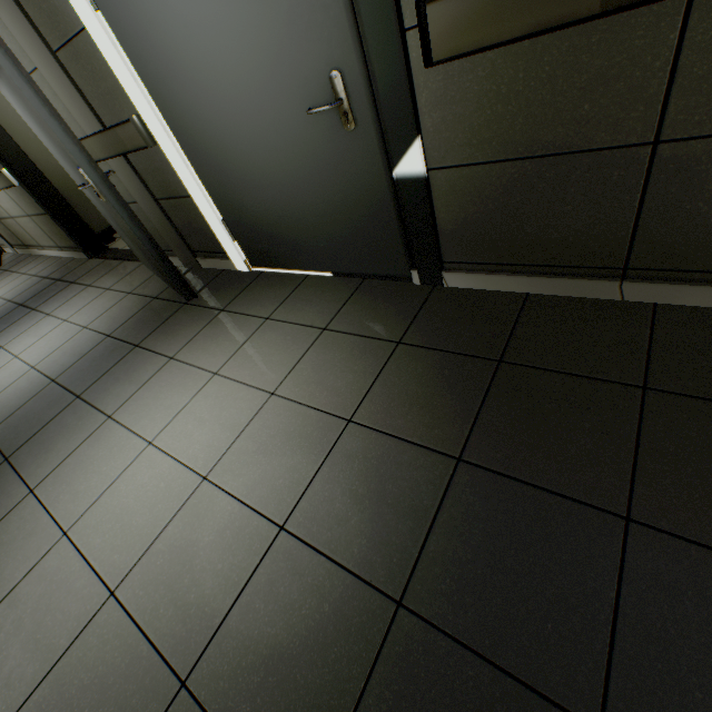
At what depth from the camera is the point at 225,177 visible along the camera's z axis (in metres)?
2.32

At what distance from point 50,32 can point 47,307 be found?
9.13 ft

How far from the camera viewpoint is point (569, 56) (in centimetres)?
112

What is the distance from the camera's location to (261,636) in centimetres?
111

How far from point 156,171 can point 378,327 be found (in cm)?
216

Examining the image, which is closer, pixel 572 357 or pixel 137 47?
pixel 572 357

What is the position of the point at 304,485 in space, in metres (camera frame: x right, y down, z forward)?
(-0.21, 0.52, 1.43)

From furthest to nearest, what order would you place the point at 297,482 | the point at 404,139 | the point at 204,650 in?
the point at 404,139 → the point at 297,482 → the point at 204,650

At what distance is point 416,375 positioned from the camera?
1645 millimetres

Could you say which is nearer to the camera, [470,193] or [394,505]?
[394,505]

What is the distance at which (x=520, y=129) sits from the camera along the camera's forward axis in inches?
52.3

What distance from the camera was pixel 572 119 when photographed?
4.04ft

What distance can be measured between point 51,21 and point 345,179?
2068 mm

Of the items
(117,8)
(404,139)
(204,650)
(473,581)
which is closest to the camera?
(473,581)

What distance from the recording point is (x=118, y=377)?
245 cm

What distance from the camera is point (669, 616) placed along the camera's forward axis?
0.87 m

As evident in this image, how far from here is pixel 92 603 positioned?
1360 millimetres

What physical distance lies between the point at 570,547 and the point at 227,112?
2.46 metres

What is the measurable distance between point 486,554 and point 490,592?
97 mm

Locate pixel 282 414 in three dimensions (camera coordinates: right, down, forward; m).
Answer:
(-0.36, 0.29, 1.74)

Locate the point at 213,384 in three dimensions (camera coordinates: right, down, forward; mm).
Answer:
(-832, 165, 2072)

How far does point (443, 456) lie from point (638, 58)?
138cm

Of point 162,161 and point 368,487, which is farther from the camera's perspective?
point 162,161
